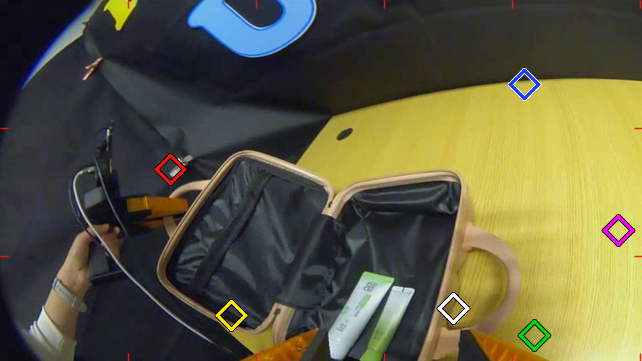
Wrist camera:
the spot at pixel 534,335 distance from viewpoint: 16 cm.
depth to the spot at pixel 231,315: 39 cm.
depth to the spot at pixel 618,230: 16 cm.
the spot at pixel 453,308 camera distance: 25 cm.
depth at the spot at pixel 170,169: 80 cm.
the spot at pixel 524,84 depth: 45 cm.
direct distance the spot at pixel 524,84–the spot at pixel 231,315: 80 cm.
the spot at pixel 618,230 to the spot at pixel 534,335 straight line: 18 cm.
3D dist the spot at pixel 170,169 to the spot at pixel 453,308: 89 cm.
